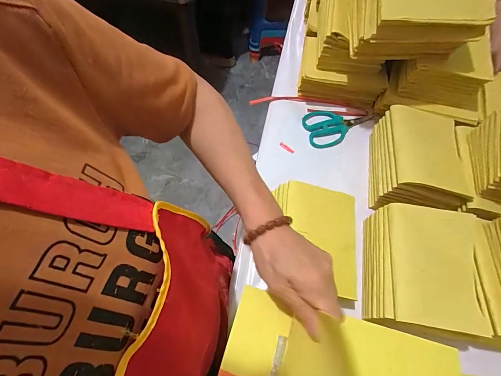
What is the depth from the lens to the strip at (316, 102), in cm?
59.2
